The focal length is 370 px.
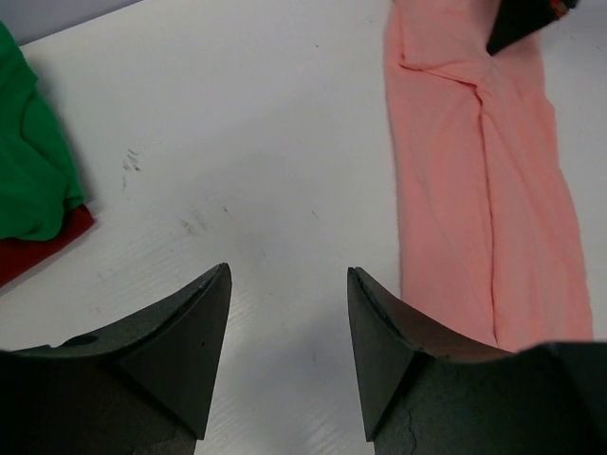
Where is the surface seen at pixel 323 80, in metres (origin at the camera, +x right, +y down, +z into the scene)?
(0.024, -0.168, 0.415)

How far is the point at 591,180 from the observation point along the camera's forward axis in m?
0.426

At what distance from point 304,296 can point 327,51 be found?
0.281m

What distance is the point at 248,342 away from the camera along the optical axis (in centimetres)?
32.7

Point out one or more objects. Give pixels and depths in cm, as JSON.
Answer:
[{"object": "red t-shirt", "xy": [66, 239], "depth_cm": 31.9}]

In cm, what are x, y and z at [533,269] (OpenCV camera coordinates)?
(23.9, 4.1, 38.0)

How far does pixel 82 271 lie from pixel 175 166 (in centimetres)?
12.7

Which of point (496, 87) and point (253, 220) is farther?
point (496, 87)

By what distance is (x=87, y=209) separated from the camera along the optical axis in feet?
1.098

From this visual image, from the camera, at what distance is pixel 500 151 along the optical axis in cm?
41.1

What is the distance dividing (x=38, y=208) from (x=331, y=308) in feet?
0.832

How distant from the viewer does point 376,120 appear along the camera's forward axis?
0.410 meters

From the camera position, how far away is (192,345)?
0.338 ft

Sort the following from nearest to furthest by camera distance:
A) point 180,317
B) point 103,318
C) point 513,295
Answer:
1. point 180,317
2. point 103,318
3. point 513,295

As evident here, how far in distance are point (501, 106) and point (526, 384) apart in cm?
46.8

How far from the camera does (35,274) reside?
31.9cm

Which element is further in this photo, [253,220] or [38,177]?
[253,220]

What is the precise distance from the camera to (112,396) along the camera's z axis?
2.40 inches
